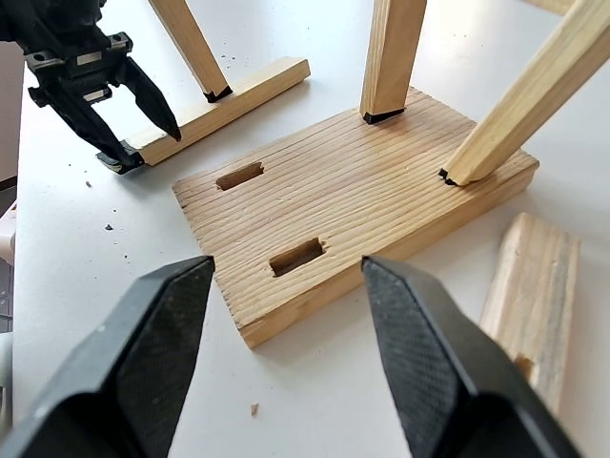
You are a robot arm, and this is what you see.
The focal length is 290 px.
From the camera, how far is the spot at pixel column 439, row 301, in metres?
I'd estimate 0.067 metres.
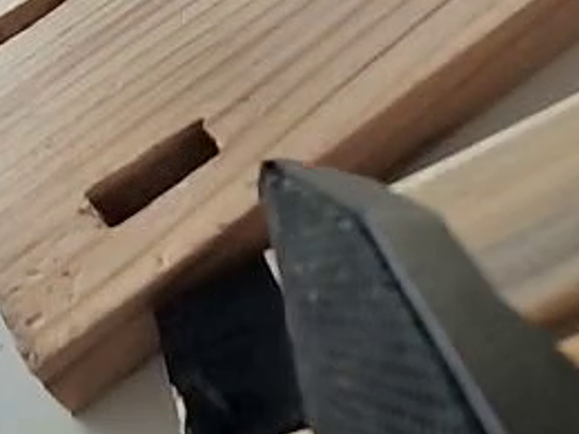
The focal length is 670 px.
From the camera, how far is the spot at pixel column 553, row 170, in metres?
I'd estimate 0.158 metres.
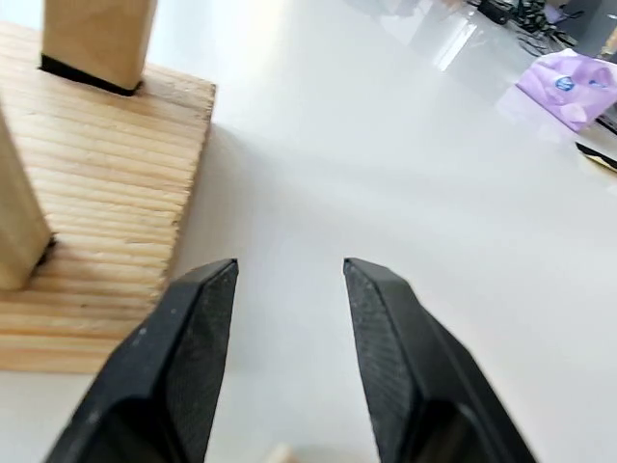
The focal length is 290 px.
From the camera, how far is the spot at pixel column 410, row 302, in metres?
I'd estimate 0.069 metres.
